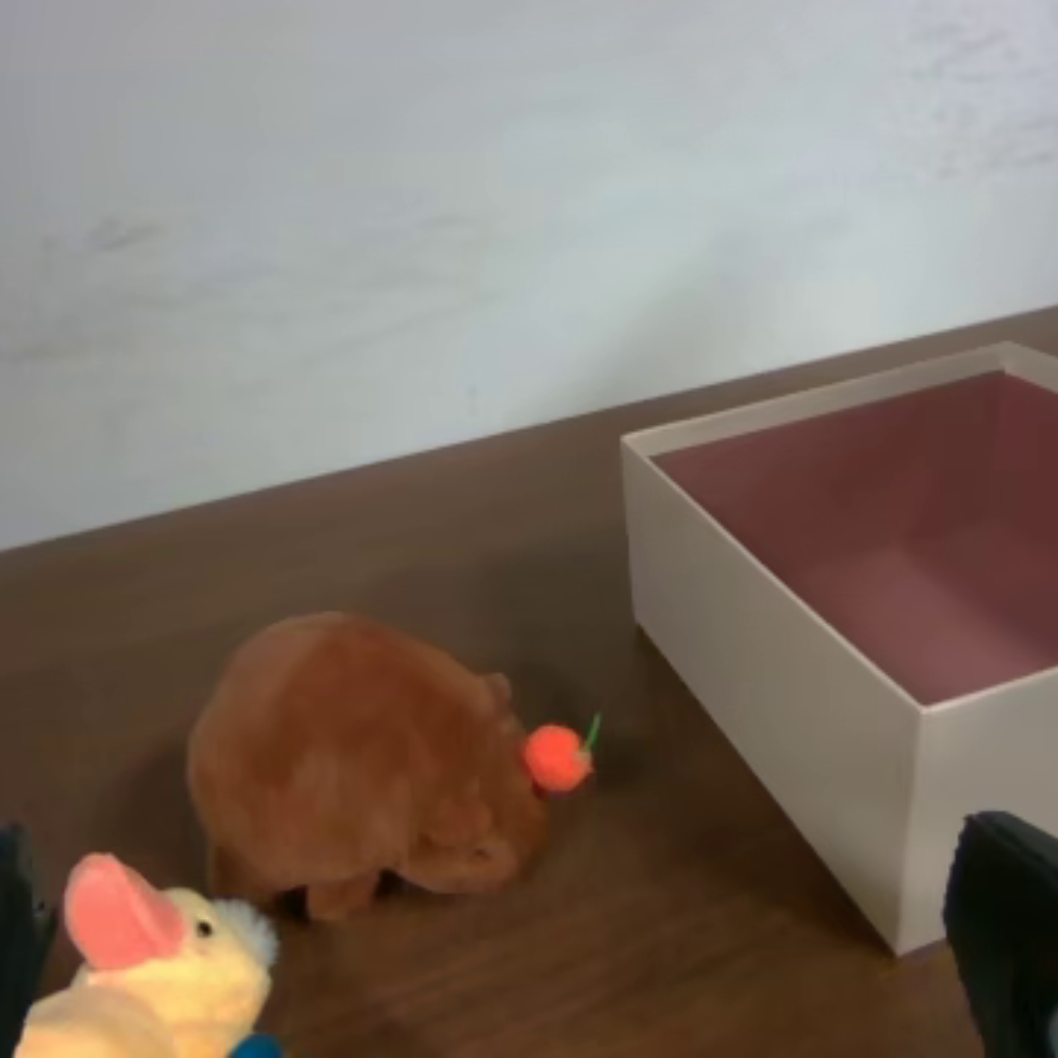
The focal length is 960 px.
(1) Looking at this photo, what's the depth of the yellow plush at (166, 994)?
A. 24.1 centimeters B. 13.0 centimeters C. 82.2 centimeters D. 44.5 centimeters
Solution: A. 24.1 centimeters
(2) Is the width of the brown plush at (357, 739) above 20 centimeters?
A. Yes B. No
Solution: B. No
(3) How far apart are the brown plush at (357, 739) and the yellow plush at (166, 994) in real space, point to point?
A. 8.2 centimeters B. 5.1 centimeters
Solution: A. 8.2 centimeters
